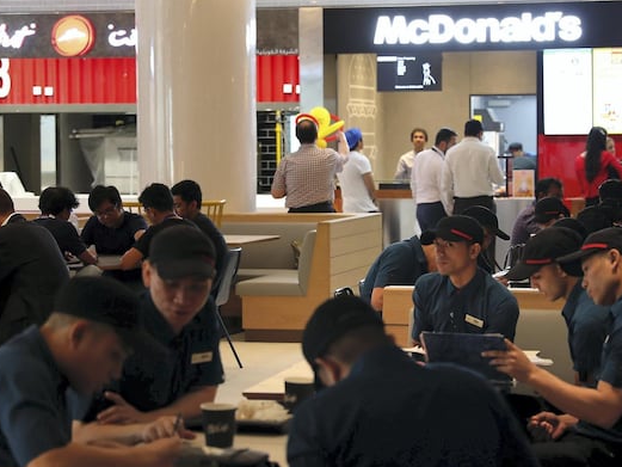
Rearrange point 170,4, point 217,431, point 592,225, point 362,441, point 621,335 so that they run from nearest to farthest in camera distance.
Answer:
1. point 362,441
2. point 217,431
3. point 621,335
4. point 592,225
5. point 170,4

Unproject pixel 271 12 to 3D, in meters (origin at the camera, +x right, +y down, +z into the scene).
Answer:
(-0.43, -2.43, 14.67)

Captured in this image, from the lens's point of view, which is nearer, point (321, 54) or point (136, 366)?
point (136, 366)

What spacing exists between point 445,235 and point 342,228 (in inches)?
205

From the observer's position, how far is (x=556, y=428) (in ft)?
13.2

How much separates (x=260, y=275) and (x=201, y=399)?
629 centimetres

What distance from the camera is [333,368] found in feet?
8.15

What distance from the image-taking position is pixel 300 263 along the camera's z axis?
9.48 meters

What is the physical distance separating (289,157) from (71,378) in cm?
838

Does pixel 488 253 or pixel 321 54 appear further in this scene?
pixel 321 54

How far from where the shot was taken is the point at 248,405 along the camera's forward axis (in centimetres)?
353

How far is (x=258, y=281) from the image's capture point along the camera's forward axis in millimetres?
9624

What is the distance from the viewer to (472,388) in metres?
2.39

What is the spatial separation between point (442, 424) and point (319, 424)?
0.71 feet

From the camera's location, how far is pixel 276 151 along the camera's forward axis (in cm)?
1553

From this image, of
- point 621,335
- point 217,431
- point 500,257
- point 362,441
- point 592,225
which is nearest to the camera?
point 362,441

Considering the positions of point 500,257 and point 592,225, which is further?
point 500,257

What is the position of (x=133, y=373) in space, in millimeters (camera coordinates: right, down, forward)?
(-449, 353, 3382)

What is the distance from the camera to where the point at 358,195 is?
13.1 m

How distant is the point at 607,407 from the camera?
3.67 m

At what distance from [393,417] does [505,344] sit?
1.22 meters

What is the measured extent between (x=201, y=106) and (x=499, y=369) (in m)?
7.36

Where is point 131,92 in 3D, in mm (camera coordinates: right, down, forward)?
(-2128, -1675, 15887)
